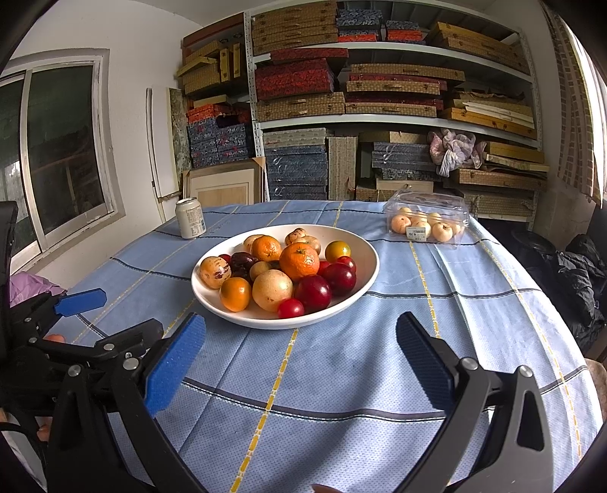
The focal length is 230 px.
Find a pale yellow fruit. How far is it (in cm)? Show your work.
Position in the image: (272, 289)
Endpoints: (256, 303), (286, 275)
Size in the image = √((286 − 256)² + (303 − 275)²) = 41 px
True size ≈ 4.5 cm
Depth = focal length × true size / size in the image = 230 × 4.5 / 41 = 25.2 cm
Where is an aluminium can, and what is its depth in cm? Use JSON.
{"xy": [190, 218], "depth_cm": 48.9}
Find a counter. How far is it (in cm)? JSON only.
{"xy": [342, 379], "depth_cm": 18.3}
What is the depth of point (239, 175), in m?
1.374
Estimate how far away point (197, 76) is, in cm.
123.2
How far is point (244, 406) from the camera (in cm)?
16.3
